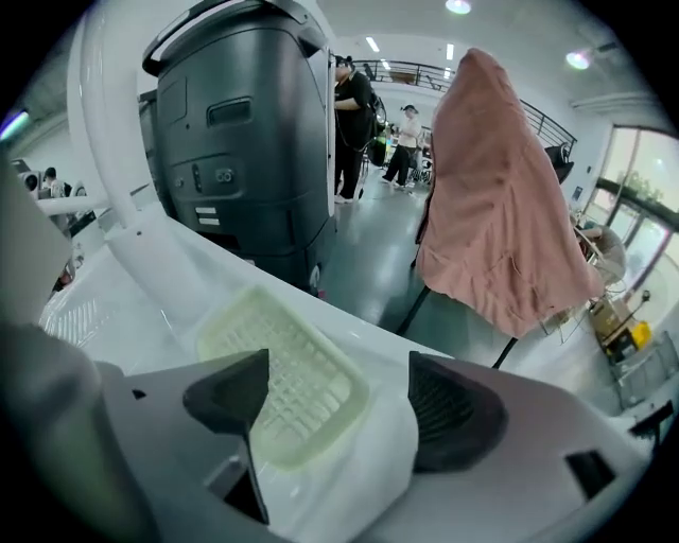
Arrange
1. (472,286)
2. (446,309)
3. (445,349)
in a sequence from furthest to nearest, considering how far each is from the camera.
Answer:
(446,309) > (445,349) > (472,286)

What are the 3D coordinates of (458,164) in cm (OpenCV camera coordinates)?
(30.0, -27.6, 30.9)

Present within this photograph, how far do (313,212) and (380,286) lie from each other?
1.741 feet

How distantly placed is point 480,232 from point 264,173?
20.90 inches

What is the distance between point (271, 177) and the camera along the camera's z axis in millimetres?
352

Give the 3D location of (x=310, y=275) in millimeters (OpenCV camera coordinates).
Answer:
(-123, 9, 635)

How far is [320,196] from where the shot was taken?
571 mm

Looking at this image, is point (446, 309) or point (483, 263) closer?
point (483, 263)

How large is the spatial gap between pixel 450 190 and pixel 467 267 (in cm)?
23.0

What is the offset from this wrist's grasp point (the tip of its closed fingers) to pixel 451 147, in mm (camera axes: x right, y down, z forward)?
(294, -380, 199)

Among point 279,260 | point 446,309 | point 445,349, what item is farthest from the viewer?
point 446,309

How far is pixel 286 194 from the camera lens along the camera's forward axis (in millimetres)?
400

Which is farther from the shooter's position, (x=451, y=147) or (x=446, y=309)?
(x=446, y=309)

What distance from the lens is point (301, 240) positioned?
0.519m

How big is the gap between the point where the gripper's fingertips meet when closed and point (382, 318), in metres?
0.664

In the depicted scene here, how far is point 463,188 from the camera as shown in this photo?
0.327m

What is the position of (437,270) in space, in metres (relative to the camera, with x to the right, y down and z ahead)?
(0.272, -0.006, 0.414)

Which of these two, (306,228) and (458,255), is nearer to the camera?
(458,255)

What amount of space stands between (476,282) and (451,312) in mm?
478

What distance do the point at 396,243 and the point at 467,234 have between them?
0.885 metres

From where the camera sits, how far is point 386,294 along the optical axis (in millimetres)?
825

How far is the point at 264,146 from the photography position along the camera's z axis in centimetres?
29.8

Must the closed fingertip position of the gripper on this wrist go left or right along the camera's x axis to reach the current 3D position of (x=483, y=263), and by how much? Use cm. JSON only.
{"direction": "right", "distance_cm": 36.1}

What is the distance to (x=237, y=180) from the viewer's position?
1.106 feet

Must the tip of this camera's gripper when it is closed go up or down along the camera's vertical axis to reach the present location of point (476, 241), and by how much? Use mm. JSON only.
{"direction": "up", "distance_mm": 127}

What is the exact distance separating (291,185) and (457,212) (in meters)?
0.453

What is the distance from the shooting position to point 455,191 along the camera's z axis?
36.0 centimetres
